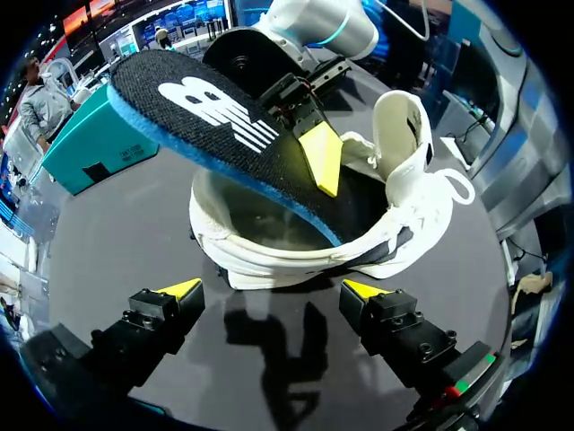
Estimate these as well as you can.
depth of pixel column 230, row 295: 17.6 cm.
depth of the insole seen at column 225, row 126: 6.0 cm.
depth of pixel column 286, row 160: 8.5 cm.
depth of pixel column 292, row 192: 7.7 cm.
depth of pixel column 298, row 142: 11.0 cm.
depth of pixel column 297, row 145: 10.5 cm.
